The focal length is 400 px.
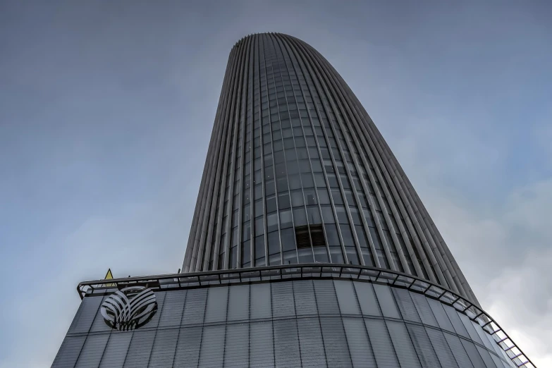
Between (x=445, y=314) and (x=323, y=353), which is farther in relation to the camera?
(x=445, y=314)

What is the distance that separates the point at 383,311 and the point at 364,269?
4092mm

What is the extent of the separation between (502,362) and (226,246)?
29098 millimetres

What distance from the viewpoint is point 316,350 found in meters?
25.3

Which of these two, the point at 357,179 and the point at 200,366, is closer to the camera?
the point at 200,366

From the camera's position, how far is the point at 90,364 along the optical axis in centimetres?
2588

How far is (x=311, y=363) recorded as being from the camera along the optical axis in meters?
24.4

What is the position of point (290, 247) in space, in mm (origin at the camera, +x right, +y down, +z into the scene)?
(1505, 6808, 42188)

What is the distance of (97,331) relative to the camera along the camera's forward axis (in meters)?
28.1

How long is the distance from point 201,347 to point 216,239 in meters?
23.8

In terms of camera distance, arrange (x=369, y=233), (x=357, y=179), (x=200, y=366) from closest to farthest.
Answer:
(x=200, y=366)
(x=369, y=233)
(x=357, y=179)

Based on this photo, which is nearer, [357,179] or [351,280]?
[351,280]

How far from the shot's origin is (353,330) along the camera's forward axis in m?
26.9

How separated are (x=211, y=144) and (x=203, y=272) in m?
48.5

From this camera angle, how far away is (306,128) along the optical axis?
6072cm

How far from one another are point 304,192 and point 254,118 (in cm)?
2512

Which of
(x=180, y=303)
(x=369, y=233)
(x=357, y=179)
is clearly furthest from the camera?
(x=357, y=179)

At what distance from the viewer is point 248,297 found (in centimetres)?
2997

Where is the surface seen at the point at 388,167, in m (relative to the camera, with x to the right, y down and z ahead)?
(17.00, -2.50, 59.59)

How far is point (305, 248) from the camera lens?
41.6m

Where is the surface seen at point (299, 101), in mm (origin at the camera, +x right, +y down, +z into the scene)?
(4146, -14205, 68375)

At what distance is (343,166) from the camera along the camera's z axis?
2126 inches

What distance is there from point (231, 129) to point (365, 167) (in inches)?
1046
